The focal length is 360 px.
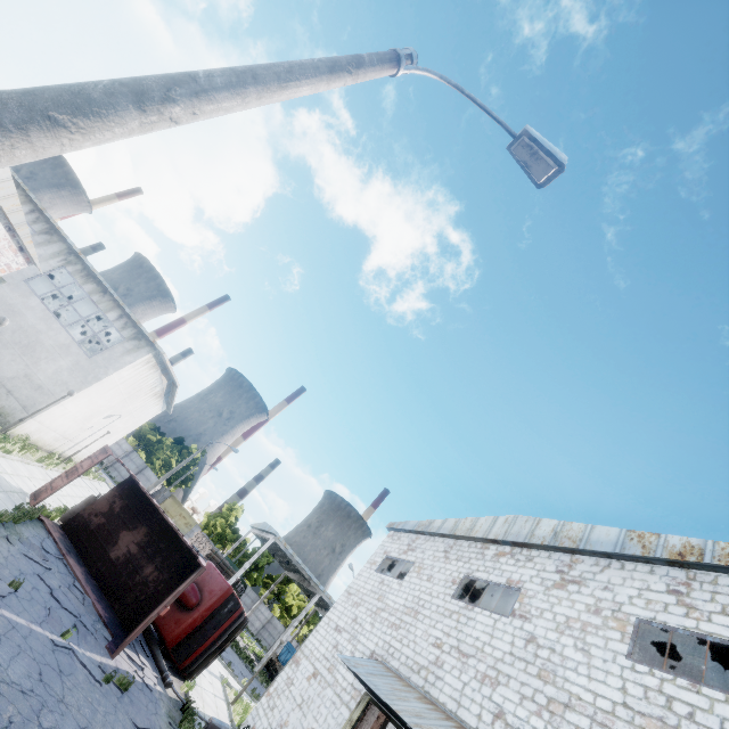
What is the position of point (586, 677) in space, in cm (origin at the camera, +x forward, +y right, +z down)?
(862, 524, 739)

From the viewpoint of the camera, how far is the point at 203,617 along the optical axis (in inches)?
575

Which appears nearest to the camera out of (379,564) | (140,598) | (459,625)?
(459,625)

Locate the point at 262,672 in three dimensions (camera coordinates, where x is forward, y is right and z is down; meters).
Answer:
(32.50, -9.09, 27.47)

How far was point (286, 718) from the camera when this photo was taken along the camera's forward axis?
1446 centimetres

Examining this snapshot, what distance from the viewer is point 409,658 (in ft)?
41.7

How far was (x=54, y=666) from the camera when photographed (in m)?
8.05

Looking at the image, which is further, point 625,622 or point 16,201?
point 16,201

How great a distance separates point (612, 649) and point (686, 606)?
6.47 feet

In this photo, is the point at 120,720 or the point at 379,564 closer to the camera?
the point at 120,720

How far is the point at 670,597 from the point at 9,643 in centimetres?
1464

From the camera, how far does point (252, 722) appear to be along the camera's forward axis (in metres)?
15.7

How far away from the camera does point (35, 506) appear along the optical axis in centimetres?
1455

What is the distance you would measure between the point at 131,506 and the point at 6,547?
551 centimetres

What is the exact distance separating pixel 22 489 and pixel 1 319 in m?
8.38

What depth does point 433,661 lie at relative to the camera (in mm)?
11945

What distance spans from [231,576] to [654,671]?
3725 cm

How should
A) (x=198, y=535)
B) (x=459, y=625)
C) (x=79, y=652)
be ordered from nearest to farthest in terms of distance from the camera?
(x=79, y=652), (x=459, y=625), (x=198, y=535)

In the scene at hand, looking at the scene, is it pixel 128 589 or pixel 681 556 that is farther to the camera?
pixel 128 589

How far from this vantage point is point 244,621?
1639cm

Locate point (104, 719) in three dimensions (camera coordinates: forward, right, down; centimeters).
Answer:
(823, -587, 801)

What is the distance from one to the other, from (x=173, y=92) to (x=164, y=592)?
53.0 ft

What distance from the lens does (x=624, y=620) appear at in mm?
9070
